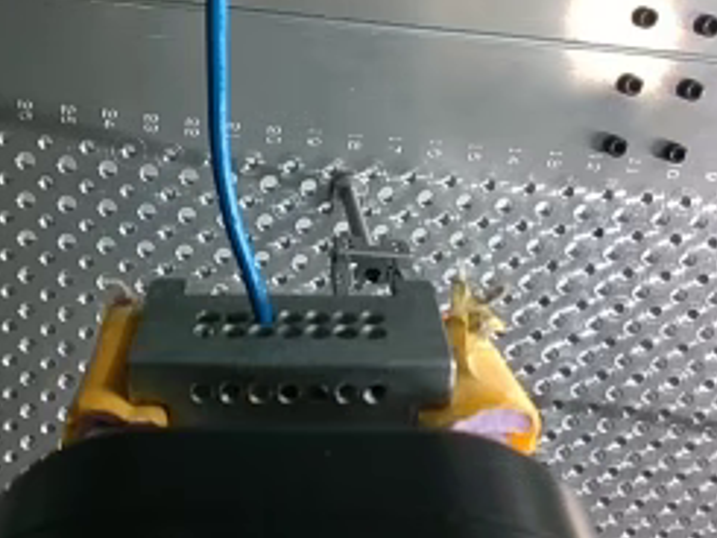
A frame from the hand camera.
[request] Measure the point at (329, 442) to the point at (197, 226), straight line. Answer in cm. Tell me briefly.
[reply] Approximately 36.7 cm.
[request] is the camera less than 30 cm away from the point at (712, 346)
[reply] No
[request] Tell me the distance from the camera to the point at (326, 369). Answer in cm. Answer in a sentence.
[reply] That's 11.4 cm.
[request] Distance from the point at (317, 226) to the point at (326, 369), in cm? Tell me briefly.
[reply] ~33.7 cm
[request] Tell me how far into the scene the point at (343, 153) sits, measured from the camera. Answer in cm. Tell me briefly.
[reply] 43.6 cm, roughly.
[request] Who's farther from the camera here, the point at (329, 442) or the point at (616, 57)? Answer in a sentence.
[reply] The point at (616, 57) is the farther one.
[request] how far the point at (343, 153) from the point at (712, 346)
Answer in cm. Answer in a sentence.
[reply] It's about 22.9 cm.
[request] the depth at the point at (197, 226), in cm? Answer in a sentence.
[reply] The point at (197, 226) sits about 44.2 cm away.
